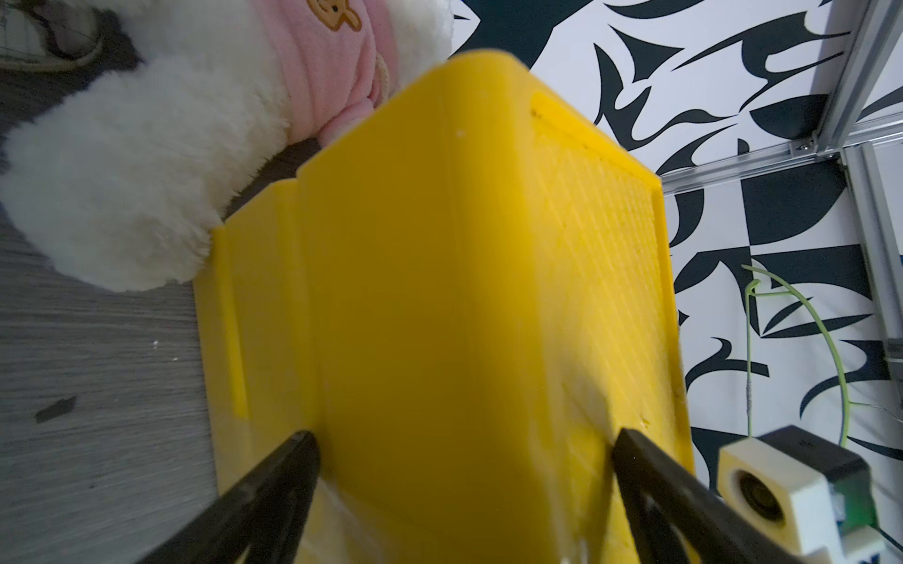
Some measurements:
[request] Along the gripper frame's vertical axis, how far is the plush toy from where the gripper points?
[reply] 0.065 metres up
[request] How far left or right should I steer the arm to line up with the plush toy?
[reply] 0.134 metres left
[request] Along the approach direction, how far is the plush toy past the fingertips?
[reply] About 0.069 metres
